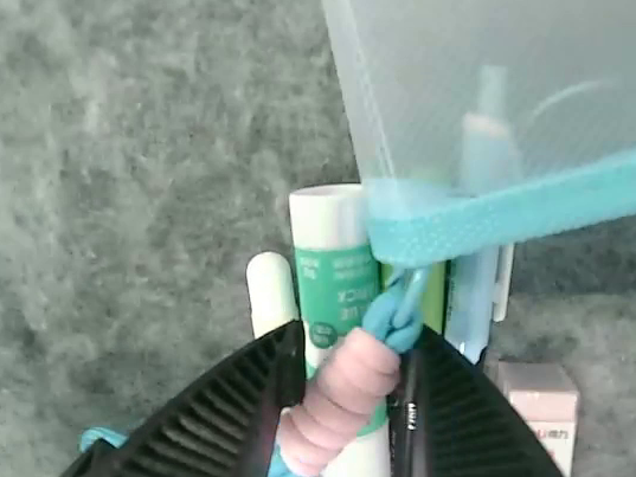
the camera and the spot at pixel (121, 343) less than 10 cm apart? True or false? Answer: false
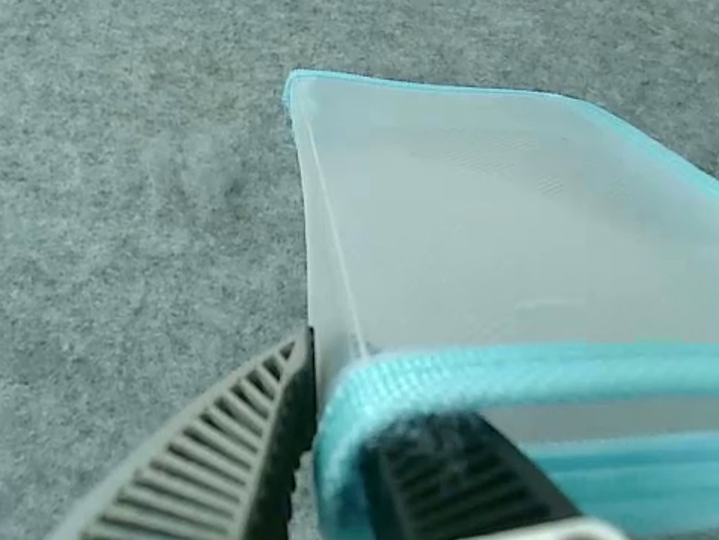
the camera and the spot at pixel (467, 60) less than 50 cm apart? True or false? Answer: true
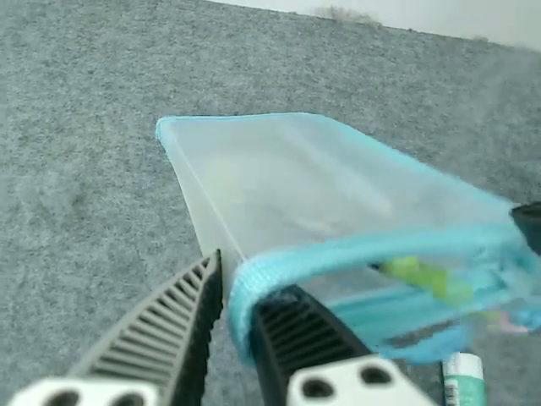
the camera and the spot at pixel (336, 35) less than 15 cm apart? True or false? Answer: false
